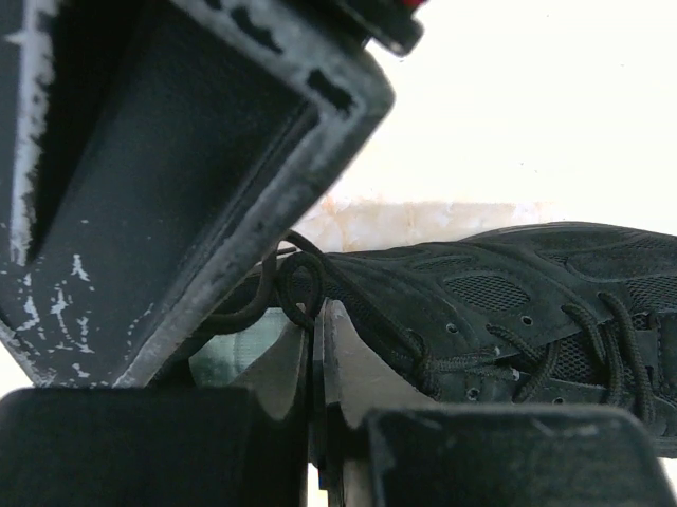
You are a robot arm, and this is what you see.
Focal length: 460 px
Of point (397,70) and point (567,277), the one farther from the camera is point (397,70).
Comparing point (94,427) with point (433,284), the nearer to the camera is point (94,427).
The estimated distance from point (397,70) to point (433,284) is 0.157 meters.
